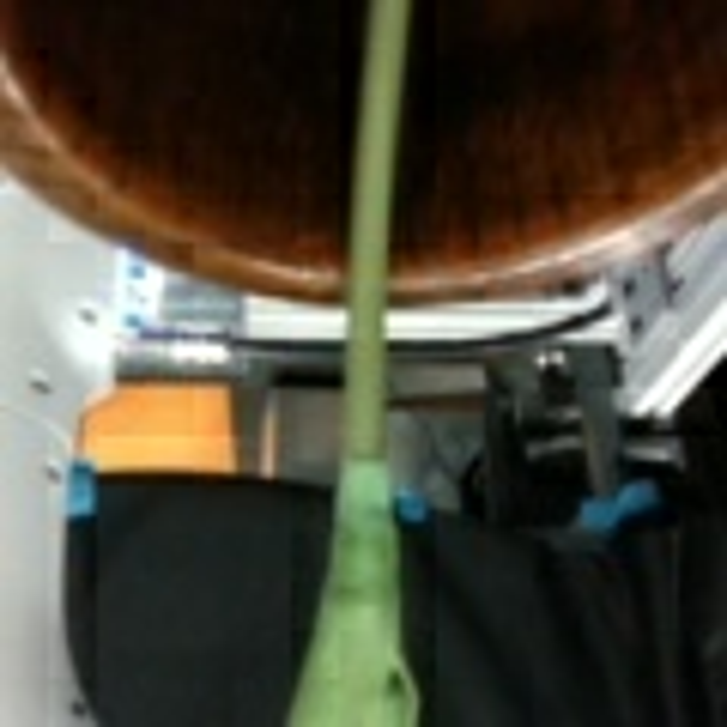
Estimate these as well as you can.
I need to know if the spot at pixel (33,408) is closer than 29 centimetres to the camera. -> nope
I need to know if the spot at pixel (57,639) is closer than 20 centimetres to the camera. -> nope
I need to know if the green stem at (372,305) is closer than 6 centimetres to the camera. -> nope
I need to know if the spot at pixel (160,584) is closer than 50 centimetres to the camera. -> nope
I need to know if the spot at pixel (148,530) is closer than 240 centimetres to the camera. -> yep
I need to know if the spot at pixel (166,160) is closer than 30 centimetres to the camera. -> yep
